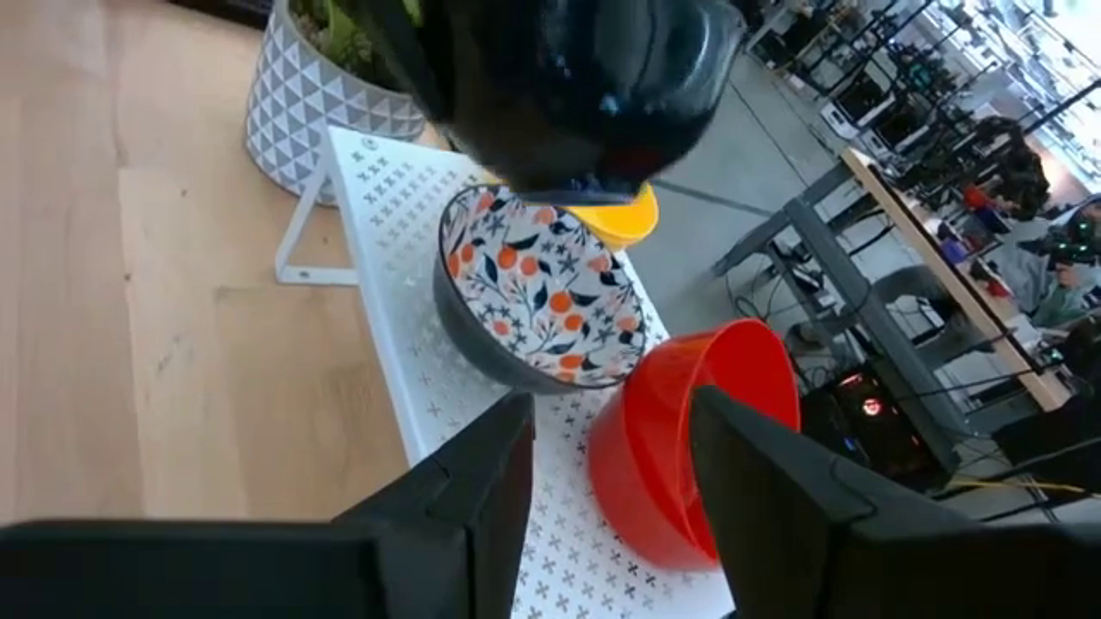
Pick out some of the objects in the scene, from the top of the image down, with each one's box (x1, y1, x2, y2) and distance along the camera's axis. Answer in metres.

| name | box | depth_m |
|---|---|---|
| patterned plant pot | [246, 0, 425, 196] | 0.391 |
| wooden workbench | [843, 148, 1072, 411] | 1.931 |
| yellow cup | [566, 184, 659, 251] | 0.370 |
| floral patterned bowl | [434, 186, 645, 394] | 0.321 |
| red cup | [588, 320, 800, 571] | 0.246 |

